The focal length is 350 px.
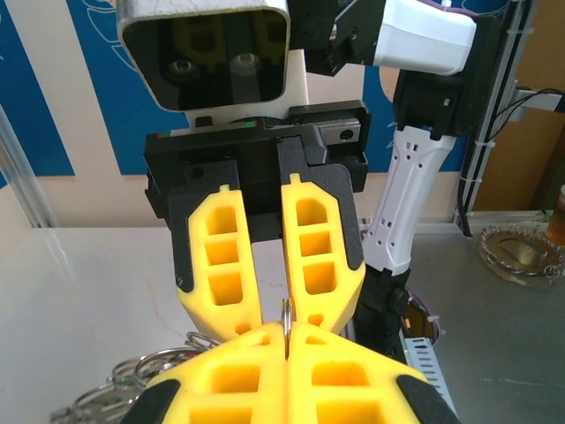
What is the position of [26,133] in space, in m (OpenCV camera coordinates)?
(-0.562, -0.170, 0.754)

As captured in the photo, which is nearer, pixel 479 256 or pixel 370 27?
pixel 370 27

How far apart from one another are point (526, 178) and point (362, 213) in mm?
504

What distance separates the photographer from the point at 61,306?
639mm

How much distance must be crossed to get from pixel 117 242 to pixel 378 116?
0.636m

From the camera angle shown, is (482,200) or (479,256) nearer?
(479,256)

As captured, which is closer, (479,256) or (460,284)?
(460,284)

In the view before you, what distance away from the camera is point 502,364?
0.516 metres

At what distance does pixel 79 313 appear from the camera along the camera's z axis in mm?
625

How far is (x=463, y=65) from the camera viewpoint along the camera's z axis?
357 mm

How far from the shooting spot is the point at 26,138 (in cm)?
75.9

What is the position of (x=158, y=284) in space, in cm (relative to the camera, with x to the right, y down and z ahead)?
(-24.4, 14.3, 67.7)

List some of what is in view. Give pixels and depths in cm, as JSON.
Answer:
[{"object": "metal dish", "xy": [521, 256], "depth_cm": 69.7}]

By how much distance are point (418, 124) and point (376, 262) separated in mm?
188

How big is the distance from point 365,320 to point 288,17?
499 millimetres

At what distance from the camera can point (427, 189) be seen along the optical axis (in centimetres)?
43.8

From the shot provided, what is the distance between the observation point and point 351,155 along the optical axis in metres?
0.161

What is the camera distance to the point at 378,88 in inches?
26.15
